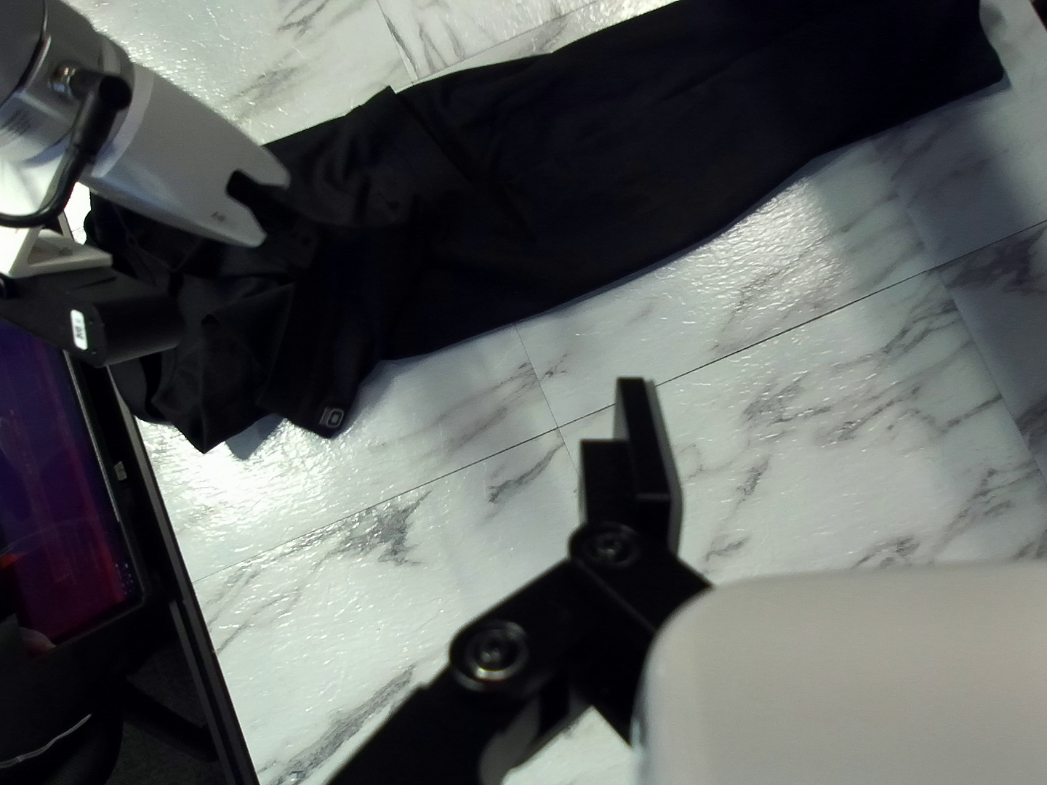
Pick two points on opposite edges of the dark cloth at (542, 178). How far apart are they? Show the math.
Real size ~ 19.7 cm
Endpoints: (499, 64), (587, 293)
Size in the image = sqrt((587 - 499)**2 + (293 - 64)**2) = 245 px
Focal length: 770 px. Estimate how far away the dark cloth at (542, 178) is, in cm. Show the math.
Distance = focal length * real size / size in the image = 770 * 19.7 / 245 = 61.9 cm
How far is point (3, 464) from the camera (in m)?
0.659
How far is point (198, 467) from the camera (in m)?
0.598
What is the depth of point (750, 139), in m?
0.581
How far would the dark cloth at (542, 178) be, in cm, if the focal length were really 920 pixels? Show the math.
Distance = focal length * real size / size in the image = 920 * 19.7 / 245 = 74.0 cm
